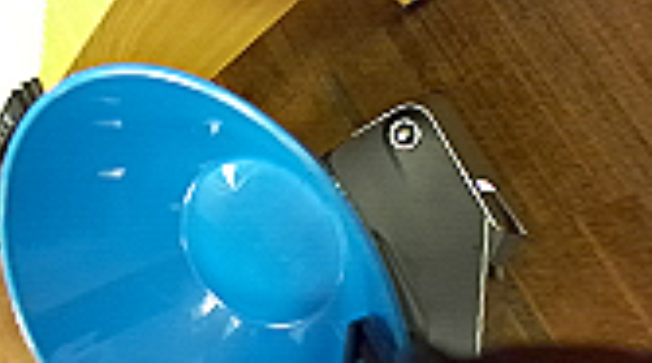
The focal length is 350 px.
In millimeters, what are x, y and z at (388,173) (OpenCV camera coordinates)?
(118, -15, 669)

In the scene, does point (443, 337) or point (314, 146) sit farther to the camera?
point (314, 146)

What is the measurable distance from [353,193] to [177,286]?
20.99 inches

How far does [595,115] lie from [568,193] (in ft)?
0.560

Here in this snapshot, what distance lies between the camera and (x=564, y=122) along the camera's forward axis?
0.756 m

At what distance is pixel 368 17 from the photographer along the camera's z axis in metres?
0.919

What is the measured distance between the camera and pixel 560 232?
794 mm

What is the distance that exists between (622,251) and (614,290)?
0.090 m

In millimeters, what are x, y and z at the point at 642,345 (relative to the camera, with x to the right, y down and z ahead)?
(689, 359, 774)

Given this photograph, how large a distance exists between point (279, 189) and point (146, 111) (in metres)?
0.072

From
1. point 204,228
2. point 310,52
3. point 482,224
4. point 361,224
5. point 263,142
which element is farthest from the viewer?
point 310,52

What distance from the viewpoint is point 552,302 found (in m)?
0.826

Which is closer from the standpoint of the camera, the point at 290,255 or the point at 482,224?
the point at 290,255

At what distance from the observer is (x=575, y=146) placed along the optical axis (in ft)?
2.472

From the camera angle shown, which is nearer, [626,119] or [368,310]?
[368,310]

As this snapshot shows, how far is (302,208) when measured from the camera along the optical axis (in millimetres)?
181

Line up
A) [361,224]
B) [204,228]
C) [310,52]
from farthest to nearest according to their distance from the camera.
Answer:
[310,52], [204,228], [361,224]

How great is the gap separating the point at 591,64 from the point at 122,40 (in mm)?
839

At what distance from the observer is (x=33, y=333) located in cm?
16.9

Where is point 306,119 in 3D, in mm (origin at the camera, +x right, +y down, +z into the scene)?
(-59, -190, 1073)

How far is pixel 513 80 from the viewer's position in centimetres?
78.6

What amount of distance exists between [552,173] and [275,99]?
780mm

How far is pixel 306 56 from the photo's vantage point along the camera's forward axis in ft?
3.386
